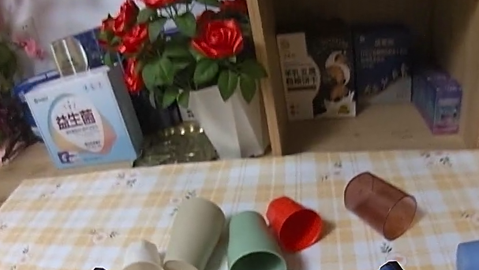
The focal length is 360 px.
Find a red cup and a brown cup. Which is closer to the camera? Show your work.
Red cup: at (295, 224), depth ~ 50.3 cm
Brown cup: at (380, 204), depth ~ 45.3 cm
Comparison: 45.3 < 50.3
Answer: brown cup
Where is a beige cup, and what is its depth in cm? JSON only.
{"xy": [194, 237], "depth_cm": 47.1}
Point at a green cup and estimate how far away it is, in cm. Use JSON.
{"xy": [253, 243], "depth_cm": 42.0}
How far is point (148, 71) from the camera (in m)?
0.56
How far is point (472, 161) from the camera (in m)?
0.58
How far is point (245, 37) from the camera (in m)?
0.58
